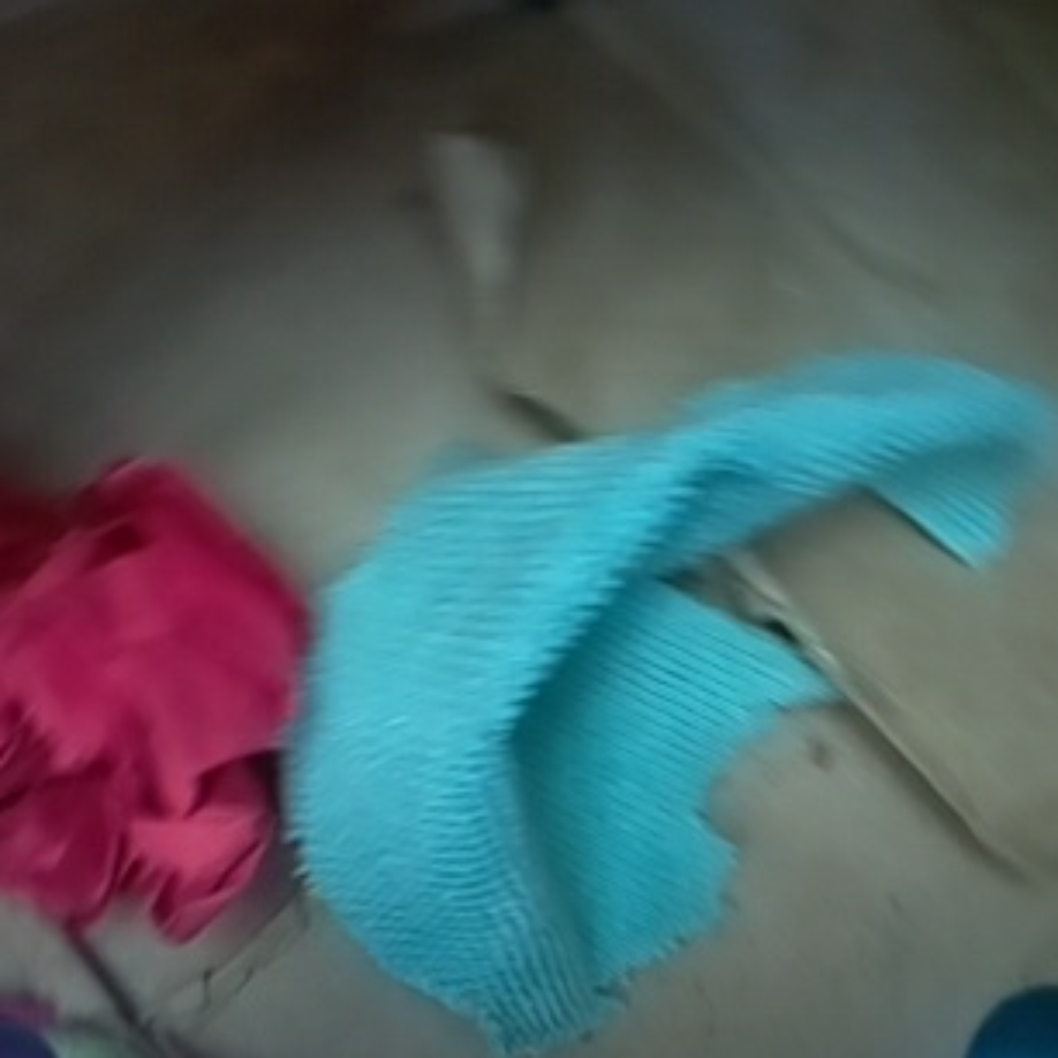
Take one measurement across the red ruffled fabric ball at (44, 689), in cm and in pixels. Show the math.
Real size: about 5.2 cm
Edge pixels: (10, 896), (77, 490)
Size in the image = sqrt((77 - 10)^2 + (896 - 490)^2) = 411 px
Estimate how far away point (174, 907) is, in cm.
13.7
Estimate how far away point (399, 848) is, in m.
0.14
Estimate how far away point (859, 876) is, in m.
0.17
